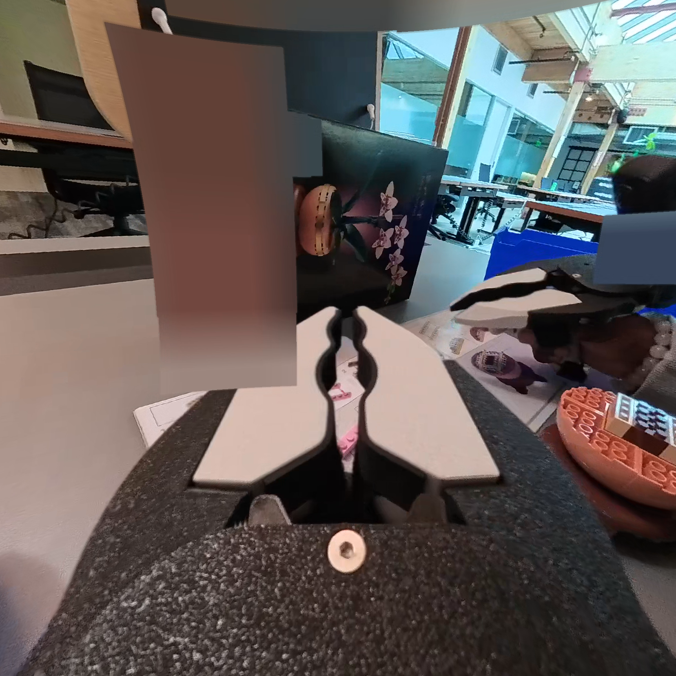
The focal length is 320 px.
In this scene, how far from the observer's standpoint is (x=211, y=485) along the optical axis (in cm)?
6.5

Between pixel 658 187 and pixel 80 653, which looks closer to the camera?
pixel 80 653

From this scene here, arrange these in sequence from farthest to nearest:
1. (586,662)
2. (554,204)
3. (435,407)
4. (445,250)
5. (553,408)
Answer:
(554,204) → (445,250) → (553,408) → (435,407) → (586,662)

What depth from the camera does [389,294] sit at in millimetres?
414

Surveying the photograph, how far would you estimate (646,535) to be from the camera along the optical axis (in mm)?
159

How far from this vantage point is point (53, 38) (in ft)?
10.658

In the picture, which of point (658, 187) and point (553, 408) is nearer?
point (658, 187)

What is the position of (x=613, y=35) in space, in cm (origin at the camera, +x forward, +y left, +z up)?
(452.7, -414.1, 454.0)

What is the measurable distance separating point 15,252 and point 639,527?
2.112ft

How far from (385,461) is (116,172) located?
6.803 feet

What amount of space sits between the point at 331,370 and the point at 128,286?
36.1cm

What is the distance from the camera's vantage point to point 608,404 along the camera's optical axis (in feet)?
0.647

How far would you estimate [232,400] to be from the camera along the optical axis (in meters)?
0.084

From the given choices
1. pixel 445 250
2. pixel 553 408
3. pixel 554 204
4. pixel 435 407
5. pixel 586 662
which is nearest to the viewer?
pixel 586 662

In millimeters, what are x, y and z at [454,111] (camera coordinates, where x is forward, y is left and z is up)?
(3862, -1458, 2849)

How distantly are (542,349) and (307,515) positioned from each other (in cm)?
25.7

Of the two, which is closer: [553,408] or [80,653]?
[80,653]

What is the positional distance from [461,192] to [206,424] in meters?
3.740

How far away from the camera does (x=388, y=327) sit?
4.35 inches

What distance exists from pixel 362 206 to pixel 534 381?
0.244 m

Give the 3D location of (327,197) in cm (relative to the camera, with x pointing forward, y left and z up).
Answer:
(27.6, 0.9, 12.4)

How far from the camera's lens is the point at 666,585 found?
0.160 metres

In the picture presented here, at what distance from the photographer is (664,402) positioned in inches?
9.77
